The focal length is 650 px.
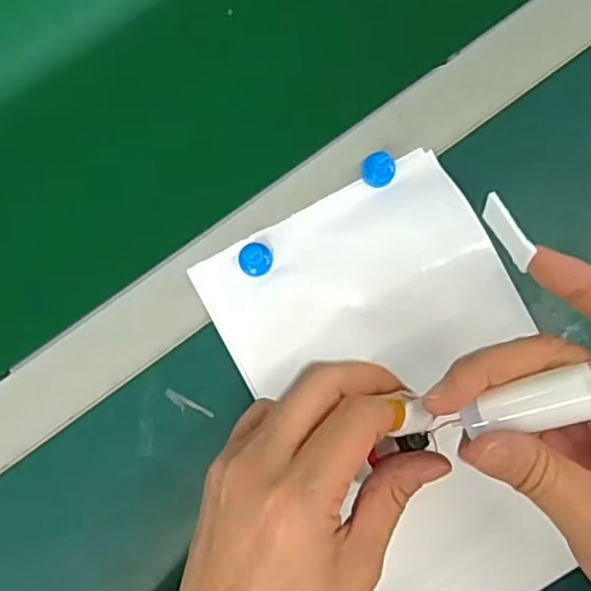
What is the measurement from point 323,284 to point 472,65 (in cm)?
15.8

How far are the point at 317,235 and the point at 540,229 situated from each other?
0.129 m

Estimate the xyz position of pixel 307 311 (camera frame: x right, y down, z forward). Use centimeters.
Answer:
(0.7, 0.9, 36.2)

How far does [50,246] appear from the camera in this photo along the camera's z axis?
467 millimetres

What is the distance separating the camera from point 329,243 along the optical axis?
367 mm

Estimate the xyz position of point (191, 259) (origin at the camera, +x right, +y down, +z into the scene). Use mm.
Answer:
(-58, -20, 367)

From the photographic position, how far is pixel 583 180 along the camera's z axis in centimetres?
36.7

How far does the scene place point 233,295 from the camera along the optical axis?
14.27 inches

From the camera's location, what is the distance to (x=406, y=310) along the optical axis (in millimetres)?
355

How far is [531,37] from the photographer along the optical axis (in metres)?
0.377

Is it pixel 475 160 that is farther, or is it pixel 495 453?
pixel 475 160

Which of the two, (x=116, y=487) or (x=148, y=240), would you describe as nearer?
(x=116, y=487)

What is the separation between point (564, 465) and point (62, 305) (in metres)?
0.379

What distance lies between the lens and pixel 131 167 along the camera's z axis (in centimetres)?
47.5

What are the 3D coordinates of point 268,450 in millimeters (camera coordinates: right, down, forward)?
(-9, 57, 235)

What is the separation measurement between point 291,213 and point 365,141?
0.193 ft

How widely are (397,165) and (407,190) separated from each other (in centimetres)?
1.7

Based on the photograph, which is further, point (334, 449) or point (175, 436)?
point (175, 436)

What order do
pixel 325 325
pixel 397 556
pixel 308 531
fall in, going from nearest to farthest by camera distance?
pixel 308 531 → pixel 397 556 → pixel 325 325

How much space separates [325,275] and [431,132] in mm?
104

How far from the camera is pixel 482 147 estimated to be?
37.0 centimetres

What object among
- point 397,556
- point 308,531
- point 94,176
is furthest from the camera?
point 94,176

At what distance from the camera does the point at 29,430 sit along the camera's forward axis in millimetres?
358
